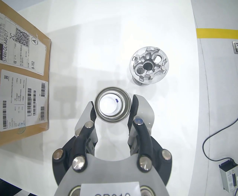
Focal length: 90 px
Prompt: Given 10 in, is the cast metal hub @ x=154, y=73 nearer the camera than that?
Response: Yes.

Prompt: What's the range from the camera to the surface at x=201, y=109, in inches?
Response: It's 25.2 in away.

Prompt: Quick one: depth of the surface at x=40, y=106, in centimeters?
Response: 20.5 cm.

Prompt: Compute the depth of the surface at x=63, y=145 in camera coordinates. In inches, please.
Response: I'd say 8.4 in.

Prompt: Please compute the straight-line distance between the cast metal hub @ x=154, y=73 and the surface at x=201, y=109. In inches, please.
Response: Best guess: 30.4 in.

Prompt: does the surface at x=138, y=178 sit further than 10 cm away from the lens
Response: No.

